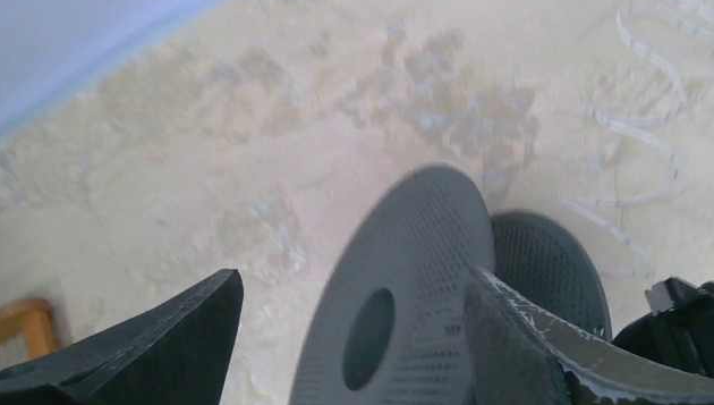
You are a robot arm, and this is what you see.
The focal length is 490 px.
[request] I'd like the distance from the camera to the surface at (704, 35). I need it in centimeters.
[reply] About 37.7 cm.
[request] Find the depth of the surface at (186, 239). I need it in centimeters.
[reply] Roughly 43.5 cm.
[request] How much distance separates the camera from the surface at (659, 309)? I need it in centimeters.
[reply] Estimated at 13.5 cm.
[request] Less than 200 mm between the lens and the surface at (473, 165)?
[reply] No
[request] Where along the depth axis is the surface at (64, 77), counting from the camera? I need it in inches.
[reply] About 21.0 in.
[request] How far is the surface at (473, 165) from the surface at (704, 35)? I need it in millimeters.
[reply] It comes to 214 mm.
